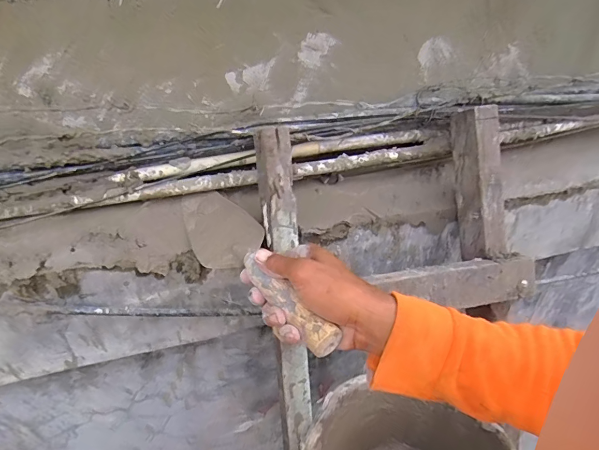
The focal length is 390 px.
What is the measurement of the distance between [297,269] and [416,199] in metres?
0.375

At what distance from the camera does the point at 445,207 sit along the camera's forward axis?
2.162ft

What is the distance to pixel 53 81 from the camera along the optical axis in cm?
49.0

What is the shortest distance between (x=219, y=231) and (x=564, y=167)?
715mm

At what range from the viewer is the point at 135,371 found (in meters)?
0.614

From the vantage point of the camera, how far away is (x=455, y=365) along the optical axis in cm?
34.2

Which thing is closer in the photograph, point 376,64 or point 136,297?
point 136,297

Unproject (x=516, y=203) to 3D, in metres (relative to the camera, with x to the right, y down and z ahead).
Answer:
(0.396, -0.039, 0.723)

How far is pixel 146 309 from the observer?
512mm

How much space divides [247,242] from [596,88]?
760 mm

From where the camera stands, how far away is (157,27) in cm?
51.2

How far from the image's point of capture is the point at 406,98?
0.642m

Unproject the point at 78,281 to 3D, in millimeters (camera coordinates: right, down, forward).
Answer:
(-280, 72, 479)

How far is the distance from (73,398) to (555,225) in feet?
3.110

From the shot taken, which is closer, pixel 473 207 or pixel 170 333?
pixel 170 333

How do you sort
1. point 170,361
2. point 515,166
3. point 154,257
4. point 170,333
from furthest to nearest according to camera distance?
point 515,166, point 170,361, point 170,333, point 154,257

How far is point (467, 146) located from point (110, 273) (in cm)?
56.0

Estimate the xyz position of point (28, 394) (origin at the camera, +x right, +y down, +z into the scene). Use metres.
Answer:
(-0.405, 0.252, 0.563)

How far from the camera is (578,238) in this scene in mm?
868

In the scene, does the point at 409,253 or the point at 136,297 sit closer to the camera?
the point at 136,297

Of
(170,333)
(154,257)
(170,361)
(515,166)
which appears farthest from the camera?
(515,166)

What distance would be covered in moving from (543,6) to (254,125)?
56.2 centimetres

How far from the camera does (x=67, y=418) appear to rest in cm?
60.8
